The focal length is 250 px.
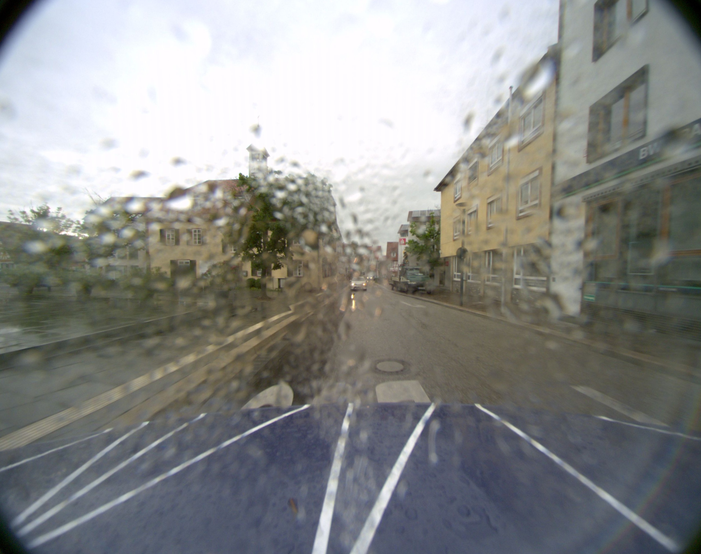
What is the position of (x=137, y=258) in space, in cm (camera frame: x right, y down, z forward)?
(-3825, -379, 4395)

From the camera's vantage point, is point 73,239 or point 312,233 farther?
point 73,239

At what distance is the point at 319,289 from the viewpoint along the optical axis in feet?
73.7

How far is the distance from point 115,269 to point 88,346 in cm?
5386

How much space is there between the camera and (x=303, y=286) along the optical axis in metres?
22.1

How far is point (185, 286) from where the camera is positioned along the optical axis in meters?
22.5

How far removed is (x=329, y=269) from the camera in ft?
88.4

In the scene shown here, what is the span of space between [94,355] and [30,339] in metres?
1.88

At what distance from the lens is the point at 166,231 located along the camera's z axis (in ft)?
77.9

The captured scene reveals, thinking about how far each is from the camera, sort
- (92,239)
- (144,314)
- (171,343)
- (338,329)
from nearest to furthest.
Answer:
(171,343) → (338,329) → (144,314) → (92,239)

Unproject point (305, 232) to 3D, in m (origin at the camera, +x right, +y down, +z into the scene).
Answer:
(-2.30, -2.36, 12.21)

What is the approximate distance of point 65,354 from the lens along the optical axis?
4.65m

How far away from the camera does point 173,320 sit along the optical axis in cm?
730

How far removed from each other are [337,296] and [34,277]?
17.9 metres

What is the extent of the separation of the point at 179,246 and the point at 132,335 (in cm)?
2138

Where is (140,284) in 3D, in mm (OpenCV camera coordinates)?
(-9540, 208, 11121)

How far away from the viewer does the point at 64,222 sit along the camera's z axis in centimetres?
1954

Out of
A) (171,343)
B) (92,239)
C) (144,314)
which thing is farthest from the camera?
(92,239)

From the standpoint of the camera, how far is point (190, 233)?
77.0ft

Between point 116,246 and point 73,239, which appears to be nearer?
point 73,239

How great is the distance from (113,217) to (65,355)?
1358 inches

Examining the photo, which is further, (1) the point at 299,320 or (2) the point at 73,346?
(1) the point at 299,320

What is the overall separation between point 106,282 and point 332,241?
12.2m
